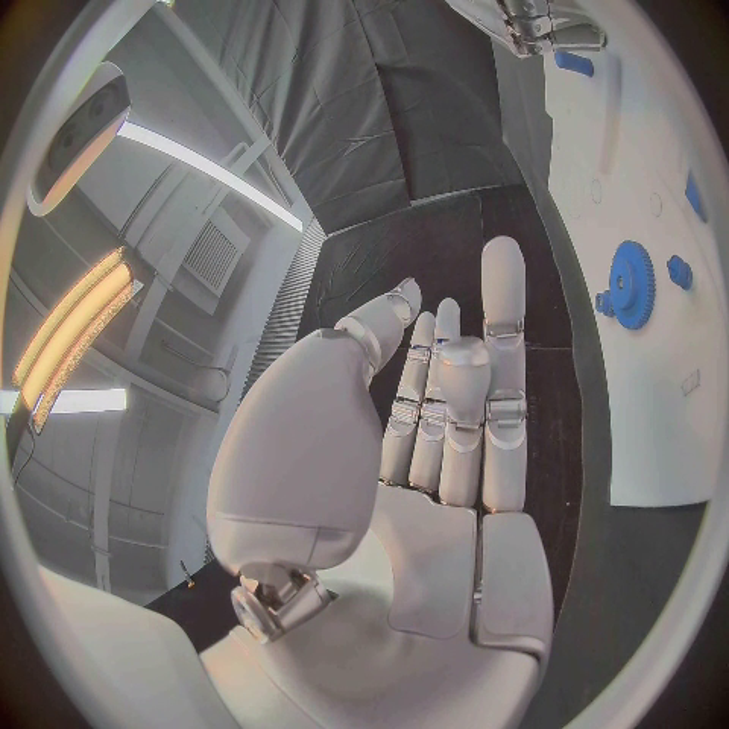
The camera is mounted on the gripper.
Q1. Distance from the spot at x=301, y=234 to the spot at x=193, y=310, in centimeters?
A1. The straight-line distance between the spot at x=193, y=310 and the spot at x=301, y=234 is 105.9 centimeters.

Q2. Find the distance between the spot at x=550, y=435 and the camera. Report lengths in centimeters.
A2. From where the picture was taken, the spot at x=550, y=435 is about 51.6 centimeters away.

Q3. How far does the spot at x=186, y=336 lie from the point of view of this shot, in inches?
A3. The spot at x=186, y=336 is at a depth of 50.0 inches.

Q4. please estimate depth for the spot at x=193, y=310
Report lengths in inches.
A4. Along the camera's viewing axis, the spot at x=193, y=310 is 52.3 inches out.

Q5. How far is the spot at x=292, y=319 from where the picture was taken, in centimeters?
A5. The distance from the camera to the spot at x=292, y=319 is 120.7 centimeters.

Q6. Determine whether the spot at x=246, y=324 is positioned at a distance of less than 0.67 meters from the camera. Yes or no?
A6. No.

